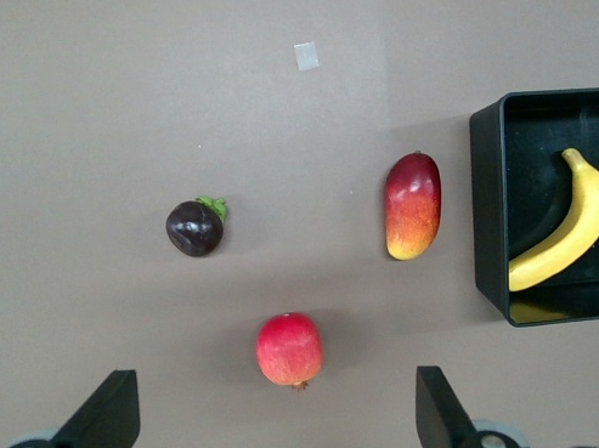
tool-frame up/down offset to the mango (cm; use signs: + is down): -2.6
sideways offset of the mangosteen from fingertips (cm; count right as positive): -11.0
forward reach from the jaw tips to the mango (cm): 35.3
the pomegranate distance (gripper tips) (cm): 35.2
